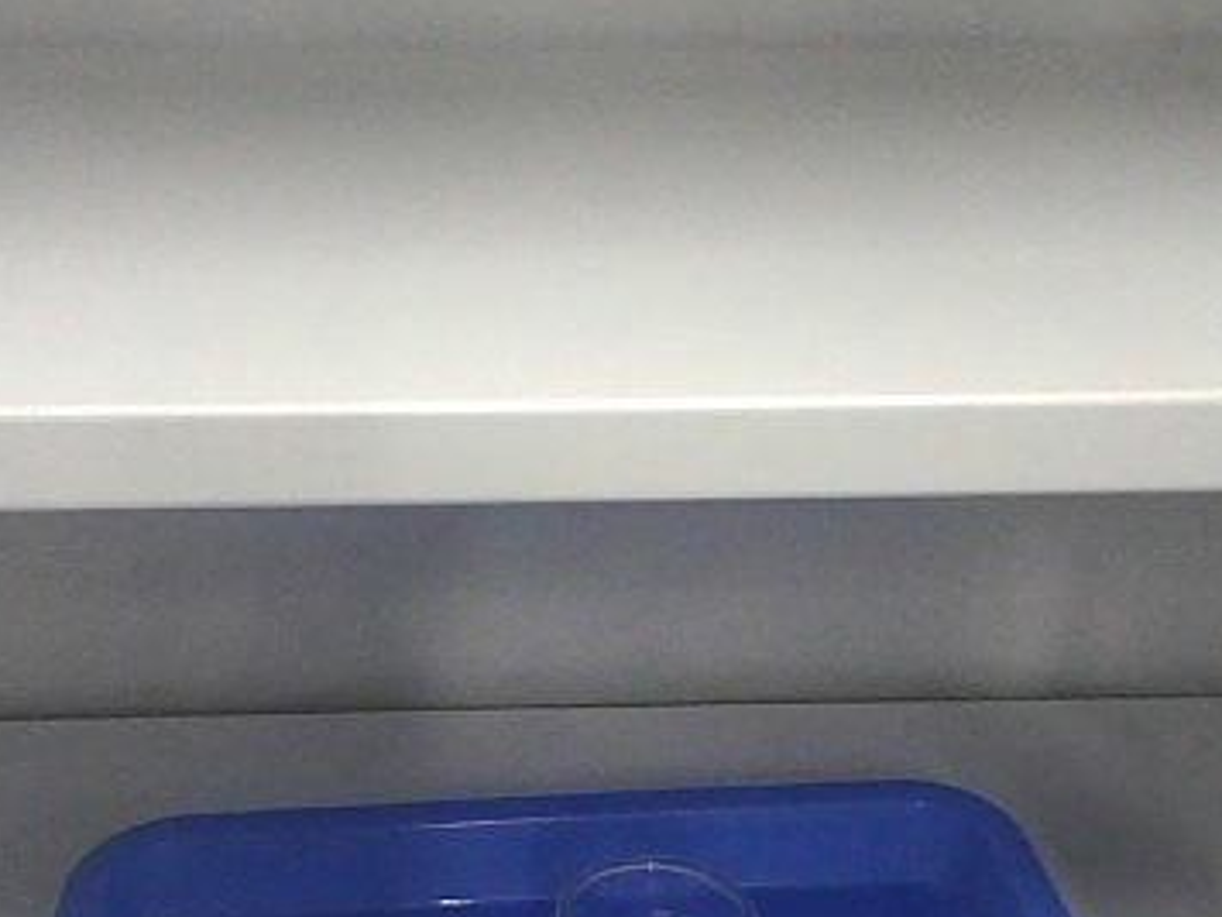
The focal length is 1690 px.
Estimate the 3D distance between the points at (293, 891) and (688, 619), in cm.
22.0
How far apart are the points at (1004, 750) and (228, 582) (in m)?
0.331
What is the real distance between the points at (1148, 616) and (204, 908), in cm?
42.0
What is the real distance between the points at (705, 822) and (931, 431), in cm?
33.2
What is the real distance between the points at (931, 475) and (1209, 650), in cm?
50.3
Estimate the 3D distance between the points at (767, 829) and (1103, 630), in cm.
21.9
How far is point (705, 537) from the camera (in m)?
0.714
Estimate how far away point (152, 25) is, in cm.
61.6
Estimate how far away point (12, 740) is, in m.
0.711
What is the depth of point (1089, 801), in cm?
67.0
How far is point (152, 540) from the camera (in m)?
0.698
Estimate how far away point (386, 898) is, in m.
0.600
